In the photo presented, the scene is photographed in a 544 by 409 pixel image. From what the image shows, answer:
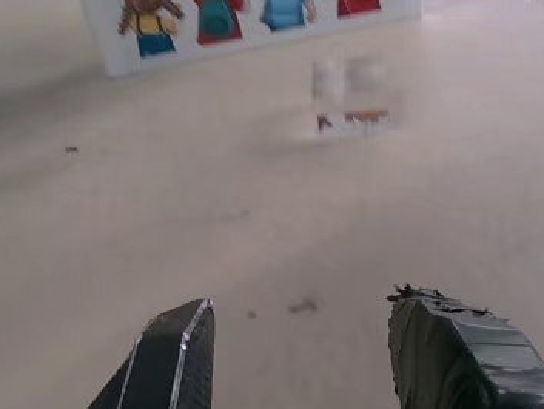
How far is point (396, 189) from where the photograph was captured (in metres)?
0.209

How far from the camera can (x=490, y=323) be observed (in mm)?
79

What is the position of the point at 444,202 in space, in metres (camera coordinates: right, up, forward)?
(0.055, 0.000, 0.200)

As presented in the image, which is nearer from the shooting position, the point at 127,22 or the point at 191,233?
the point at 191,233

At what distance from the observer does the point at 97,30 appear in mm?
308

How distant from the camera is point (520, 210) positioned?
19.2 cm

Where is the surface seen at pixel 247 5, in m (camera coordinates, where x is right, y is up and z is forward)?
(-0.013, 0.099, 0.319)

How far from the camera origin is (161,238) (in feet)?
0.678

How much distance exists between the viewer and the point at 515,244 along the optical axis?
7.09 inches

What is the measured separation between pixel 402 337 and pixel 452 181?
0.410 feet

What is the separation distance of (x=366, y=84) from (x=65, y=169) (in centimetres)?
13.3

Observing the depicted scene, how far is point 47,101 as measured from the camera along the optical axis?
307mm

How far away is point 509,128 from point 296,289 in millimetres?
107

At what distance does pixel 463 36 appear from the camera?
298mm

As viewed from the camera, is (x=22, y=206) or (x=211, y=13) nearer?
(x=22, y=206)

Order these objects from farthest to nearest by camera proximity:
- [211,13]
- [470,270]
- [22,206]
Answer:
[211,13]
[22,206]
[470,270]

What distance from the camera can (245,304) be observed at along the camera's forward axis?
0.175 metres

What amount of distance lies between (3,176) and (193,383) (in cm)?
21.0

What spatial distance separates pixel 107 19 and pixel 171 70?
0.128ft

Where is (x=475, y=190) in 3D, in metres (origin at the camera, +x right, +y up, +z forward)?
(0.066, 0.004, 0.202)

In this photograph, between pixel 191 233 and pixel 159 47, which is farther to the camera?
pixel 159 47

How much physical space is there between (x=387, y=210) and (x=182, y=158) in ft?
0.288

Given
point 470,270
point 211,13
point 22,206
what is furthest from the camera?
point 211,13
